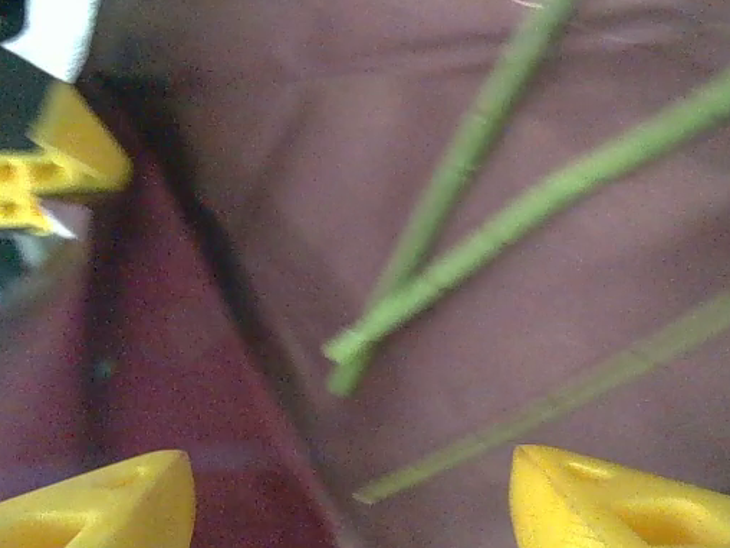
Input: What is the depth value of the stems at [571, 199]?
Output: Close to 14.7 cm.
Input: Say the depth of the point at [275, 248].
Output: Roughly 21.3 cm.
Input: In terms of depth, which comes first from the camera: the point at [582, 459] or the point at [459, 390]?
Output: The point at [582, 459] is in front.
